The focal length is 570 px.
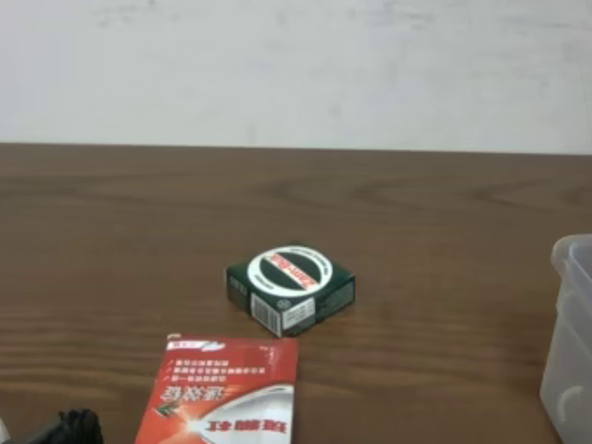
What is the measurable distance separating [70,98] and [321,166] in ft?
0.88

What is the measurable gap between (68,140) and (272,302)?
15.15 inches

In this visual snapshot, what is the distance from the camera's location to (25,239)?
1.534 feet

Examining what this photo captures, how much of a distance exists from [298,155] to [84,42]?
236 mm

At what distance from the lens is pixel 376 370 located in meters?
0.34

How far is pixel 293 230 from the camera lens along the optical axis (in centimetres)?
47.6

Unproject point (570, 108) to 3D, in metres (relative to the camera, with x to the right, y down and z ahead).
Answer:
(0.297, -0.123, 0.584)

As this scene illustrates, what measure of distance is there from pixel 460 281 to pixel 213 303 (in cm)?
17.9

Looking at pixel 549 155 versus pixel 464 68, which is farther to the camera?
pixel 549 155

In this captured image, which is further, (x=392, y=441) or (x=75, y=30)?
(x=75, y=30)

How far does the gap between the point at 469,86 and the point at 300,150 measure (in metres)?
0.19

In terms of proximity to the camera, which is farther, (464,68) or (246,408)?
(464,68)

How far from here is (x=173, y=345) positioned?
1.020ft

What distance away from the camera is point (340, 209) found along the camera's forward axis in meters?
0.51

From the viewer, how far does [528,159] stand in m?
0.60

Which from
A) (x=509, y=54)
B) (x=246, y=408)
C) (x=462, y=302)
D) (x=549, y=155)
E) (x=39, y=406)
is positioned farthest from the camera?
(x=549, y=155)

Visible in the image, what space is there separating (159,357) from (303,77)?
1.117ft

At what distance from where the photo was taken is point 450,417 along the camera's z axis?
302 mm

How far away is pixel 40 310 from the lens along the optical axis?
0.39 metres

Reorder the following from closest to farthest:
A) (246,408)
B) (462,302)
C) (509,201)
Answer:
1. (246,408)
2. (462,302)
3. (509,201)

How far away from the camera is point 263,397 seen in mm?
280

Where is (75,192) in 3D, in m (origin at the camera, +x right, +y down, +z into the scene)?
(-0.197, -0.026, 0.537)

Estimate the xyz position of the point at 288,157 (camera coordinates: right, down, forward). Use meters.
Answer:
(-0.006, -0.067, 0.602)
